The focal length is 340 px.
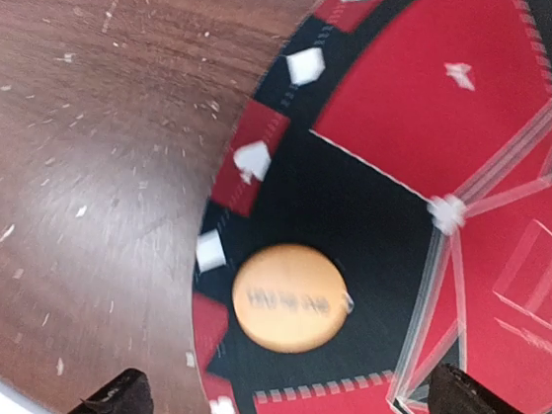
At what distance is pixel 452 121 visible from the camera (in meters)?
0.13

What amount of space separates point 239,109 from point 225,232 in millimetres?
49

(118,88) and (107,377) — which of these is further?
(107,377)

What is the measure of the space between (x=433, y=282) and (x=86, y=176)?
16.4 centimetres

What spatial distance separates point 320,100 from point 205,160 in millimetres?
50

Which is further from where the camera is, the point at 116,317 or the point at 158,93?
the point at 116,317

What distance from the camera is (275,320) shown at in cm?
13.9

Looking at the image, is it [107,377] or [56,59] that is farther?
[107,377]

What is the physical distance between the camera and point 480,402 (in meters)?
0.06

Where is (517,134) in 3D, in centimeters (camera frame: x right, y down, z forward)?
(11.4, -3.5, 12.7)

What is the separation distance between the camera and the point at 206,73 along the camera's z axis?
122 mm

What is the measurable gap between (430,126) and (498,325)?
11.8 centimetres

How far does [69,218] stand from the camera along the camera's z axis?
0.437 ft

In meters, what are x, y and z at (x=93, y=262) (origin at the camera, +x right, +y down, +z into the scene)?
(-0.085, 0.025, 0.138)

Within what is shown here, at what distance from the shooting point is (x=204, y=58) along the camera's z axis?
0.12 metres

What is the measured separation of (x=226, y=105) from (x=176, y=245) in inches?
2.41

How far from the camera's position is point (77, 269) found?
0.455 ft

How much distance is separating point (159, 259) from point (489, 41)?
0.18 metres

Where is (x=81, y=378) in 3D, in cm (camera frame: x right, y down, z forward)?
(-11.3, 9.9, 15.4)

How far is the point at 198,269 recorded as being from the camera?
137 millimetres

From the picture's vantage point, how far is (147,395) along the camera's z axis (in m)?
0.09
